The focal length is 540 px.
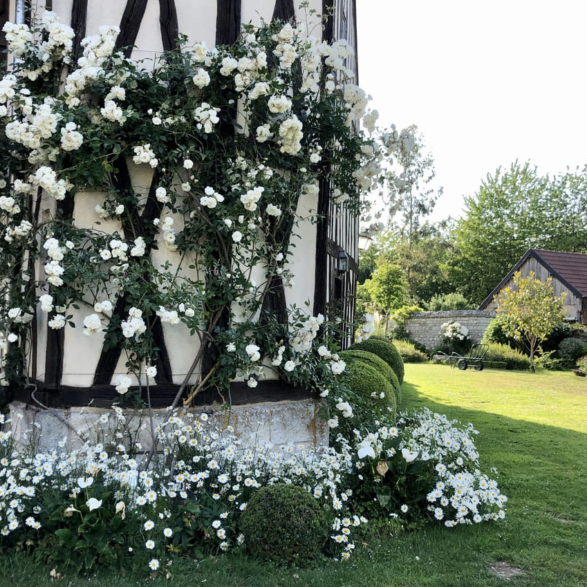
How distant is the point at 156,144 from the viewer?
152 inches

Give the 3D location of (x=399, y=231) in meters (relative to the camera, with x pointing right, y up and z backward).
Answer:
(6.19, 3.58, -31.65)

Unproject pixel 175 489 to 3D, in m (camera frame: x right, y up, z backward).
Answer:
(-0.73, -1.21, -3.30)

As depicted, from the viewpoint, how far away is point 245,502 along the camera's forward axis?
341 cm

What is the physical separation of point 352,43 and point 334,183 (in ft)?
20.8

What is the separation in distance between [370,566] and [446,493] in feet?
3.48

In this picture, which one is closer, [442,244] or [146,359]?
[146,359]

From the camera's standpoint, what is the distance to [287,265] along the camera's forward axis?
4513mm

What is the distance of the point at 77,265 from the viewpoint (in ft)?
11.9

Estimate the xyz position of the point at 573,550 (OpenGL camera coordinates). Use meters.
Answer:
(1.87, -1.72, -3.60)

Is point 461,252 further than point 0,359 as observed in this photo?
Yes

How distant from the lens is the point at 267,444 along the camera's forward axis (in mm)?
4269

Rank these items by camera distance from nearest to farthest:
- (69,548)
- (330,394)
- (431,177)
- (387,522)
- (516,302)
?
(69,548)
(387,522)
(330,394)
(516,302)
(431,177)

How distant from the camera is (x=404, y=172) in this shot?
16.4ft

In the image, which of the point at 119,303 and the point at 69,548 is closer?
the point at 69,548

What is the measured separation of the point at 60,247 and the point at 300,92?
2.13 meters

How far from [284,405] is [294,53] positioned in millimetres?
2691

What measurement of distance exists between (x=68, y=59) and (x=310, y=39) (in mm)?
1733

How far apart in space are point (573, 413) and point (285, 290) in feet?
22.3

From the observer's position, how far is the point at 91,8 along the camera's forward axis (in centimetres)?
405

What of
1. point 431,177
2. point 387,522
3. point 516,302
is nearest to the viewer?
point 387,522

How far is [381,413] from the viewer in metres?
5.47

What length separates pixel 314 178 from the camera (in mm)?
4416
